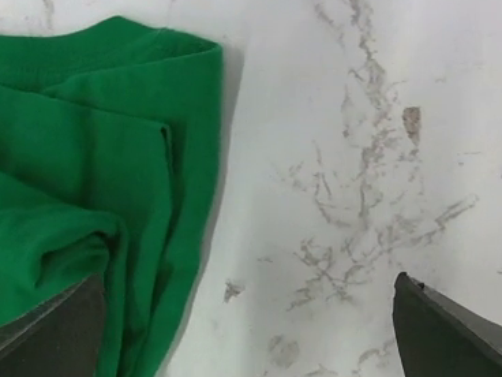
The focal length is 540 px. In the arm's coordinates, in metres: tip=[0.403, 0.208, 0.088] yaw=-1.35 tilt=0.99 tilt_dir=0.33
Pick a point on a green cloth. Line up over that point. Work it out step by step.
Green cloth: at (0, 159)
Where the gripper would land: (276, 288)
Offset right in the picture ~ -0.113 m
Offset up in the picture ~ 0.054 m
Picture right, in the arm's axes = (cos(yaw), sin(yaw)) = (cos(-1.35), sin(-1.35)) = (0.219, -0.976)
Picture up, in the arm's axes = (-sin(yaw), cos(yaw)) = (0.976, 0.219)
Move = offset right * picture right + offset up * picture up = -0.113 * (0.219, -0.976) + 0.054 * (0.976, 0.219) = (0.028, 0.122) m
Goal = tip + move = (0.403, 0.208) + (0.028, 0.122) = (0.431, 0.330) m
Length of the move = sqrt(0.028**2 + 0.122**2) = 0.125 m
Already lined up (within 0.02 m)? 0.125 >= 0.02, so no
